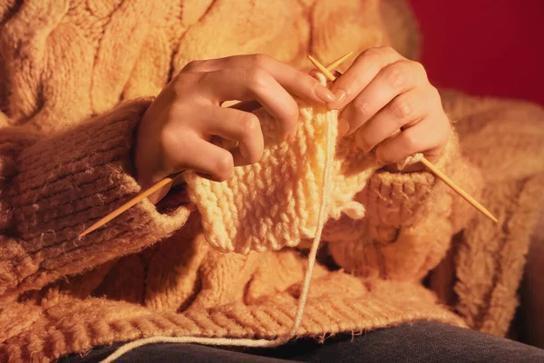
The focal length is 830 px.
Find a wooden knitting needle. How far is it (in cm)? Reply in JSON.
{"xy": [422, 160], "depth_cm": 56.6}
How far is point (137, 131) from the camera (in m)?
0.540
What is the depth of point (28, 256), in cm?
56.4
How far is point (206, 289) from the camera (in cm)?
62.3
